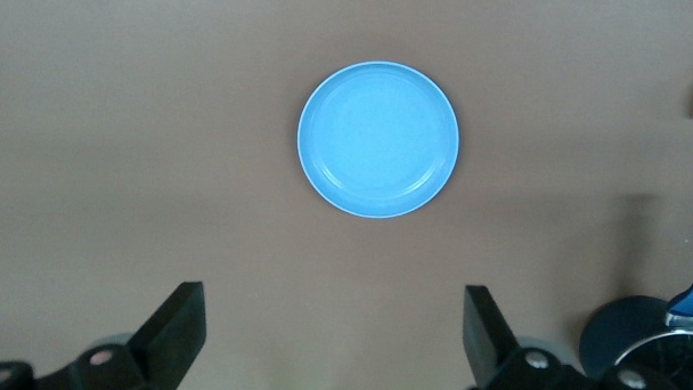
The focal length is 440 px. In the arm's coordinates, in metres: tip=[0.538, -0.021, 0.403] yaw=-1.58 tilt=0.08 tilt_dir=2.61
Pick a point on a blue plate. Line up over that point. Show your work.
Blue plate: at (378, 128)
Spot straight below the gripper: (369, 122)
Offset right in the picture ~ 0.012 m
Offset up in the picture ~ -0.008 m
Picture right, in the arm's axes = (cos(yaw), sin(yaw)) = (cos(-1.58), sin(-1.58)) = (-0.009, -1.000)
Picture up, in the arm's axes = (-sin(yaw), cos(yaw)) = (1.000, -0.009)
Move = offset right * picture right + offset up * picture up = 0.012 * (-0.009, -1.000) + (-0.008) * (1.000, -0.009) = (-0.008, -0.012) m
Target = tip + move = (0.538, -0.021) + (-0.008, -0.012) = (0.530, -0.033) m
Distance to move = sqrt((-0.008)**2 + (-0.012)**2) = 0.014 m
Already lined up (within 0.02 m)? 0.014 < 0.02, so yes
